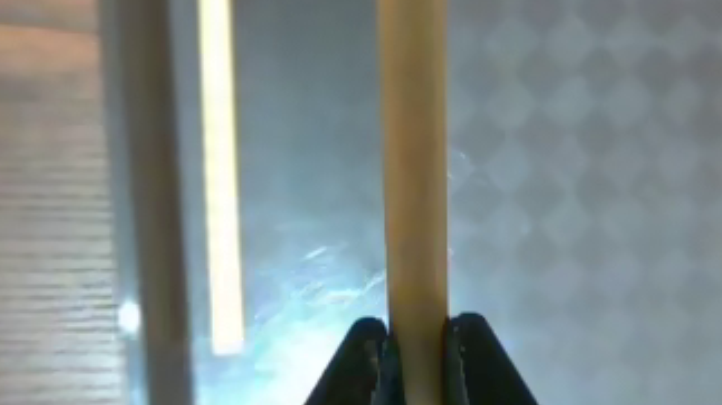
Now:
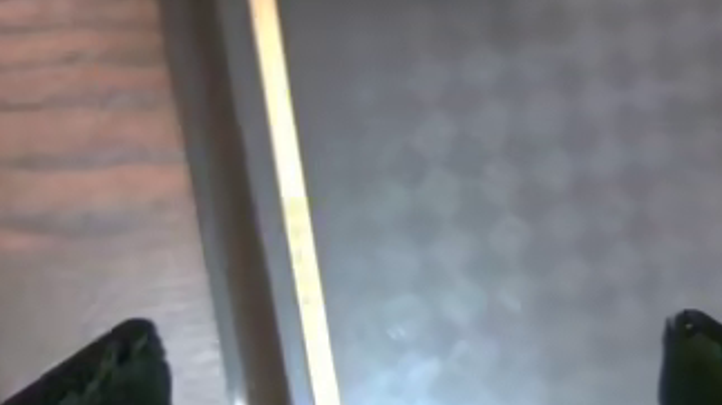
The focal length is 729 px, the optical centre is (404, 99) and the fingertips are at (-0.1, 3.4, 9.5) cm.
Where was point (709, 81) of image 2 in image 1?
[697, 41]
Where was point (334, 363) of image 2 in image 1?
[240, 275]
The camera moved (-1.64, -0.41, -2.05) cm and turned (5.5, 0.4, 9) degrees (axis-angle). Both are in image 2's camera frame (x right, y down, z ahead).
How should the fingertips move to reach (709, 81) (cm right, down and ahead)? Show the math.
Same point in image 1: (697, 41)
Lens distortion: small
With the camera's turn undone = (697, 41) rotated by (-5.5, -0.4, -9) degrees = (682, 67)
Disparity in x = 682 - 709 = -27 px
Pixels from centre = 682 - 404 = 278 px
Depth = (focal length * move right - pixels from centre * move ahead) / disparity = (729 * (-1.64) - 278 * (-2.05)) / (-27) = (-1195.56 - (-569.9)) / (-27) = -625.66 / (-27) = 23.2 cm
Right of the camera = (x - centre x) * depth / focal length = (709 - 404) * 23.2 / 729 = 9.7 cm
Down from the camera = (y - centre y) * depth / focal length = (81 - 99) * 23.2 / 729 = -0.6 cm
Offset = (right, down, depth) - fingertips = (9.7, -0.6, 23.2) - (-0.1, 3.4, 9.5) = (9.8, -4.0, 13.7) cm
Would the fingertips close on that exact spot? no
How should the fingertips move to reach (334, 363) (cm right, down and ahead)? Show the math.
Same point in image 1: (240, 275)
Lens distortion: small
With the camera's turn undone = (240, 275) rotated by (-5.5, -0.4, -9) degrees = (266, 376)
Disparity in x = 266 - 334 = -68 px
Pixels from centre = 266 - 404 = -138 px
Depth = (focal length * move right - pixels from centre * move ahead) / disparity = (729 * (-1.64) - (-138) * (-2.05)) / (-68) = (-1195.56 - 282.9) / (-68) = -1478.46 / (-68) = 21.7 cm
Right of the camera = (x - centre x) * depth / focal length = (334 - 404) * 21.7 / 729 = -2.1 cm
Down from the camera = (y - centre y) * depth / focal length = (363 - 99) * 21.7 / 729 = 7.9 cm
Offset = (right, down, depth) - fingertips = (-2.1, 7.9, 21.7) - (-0.1, 3.4, 9.5) = (-2.0, 4.5, 12.2) cm
Would the fingertips close on that exact spot? no
